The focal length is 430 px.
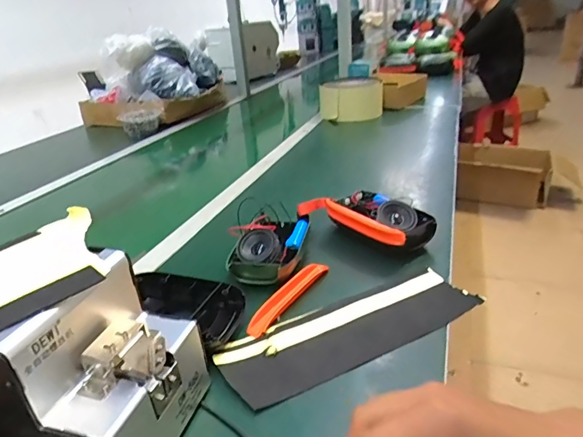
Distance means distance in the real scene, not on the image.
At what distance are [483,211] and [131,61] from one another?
2006 millimetres

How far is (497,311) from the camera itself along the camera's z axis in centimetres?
164.8

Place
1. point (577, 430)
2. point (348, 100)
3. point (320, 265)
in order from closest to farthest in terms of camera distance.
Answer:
point (577, 430), point (320, 265), point (348, 100)

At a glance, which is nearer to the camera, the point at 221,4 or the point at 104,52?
the point at 104,52

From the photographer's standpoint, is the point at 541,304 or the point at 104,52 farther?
the point at 541,304

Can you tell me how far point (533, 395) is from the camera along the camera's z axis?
1308mm

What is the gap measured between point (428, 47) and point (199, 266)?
1866mm

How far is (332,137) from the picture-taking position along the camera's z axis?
53.27 inches

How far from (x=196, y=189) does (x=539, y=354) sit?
5.103 ft

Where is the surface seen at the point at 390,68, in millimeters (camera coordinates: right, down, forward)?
(472, -715, 2046)

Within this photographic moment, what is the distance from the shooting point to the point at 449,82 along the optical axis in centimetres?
203.2

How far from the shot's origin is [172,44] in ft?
5.37

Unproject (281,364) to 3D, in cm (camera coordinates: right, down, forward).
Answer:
(-1.0, 14.8, 43.6)

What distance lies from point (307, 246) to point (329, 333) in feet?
0.67

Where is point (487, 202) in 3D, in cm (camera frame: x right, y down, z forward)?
(113.0, -9.2, 248.7)

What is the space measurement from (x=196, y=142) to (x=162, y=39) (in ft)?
1.34

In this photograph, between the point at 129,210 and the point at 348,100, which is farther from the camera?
the point at 129,210

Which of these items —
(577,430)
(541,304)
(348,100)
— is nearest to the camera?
(577,430)

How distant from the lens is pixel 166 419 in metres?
0.35

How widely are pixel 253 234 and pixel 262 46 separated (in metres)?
2.12

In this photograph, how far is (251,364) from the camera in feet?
1.44

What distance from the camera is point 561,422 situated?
265 millimetres

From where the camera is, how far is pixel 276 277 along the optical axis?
54.6cm
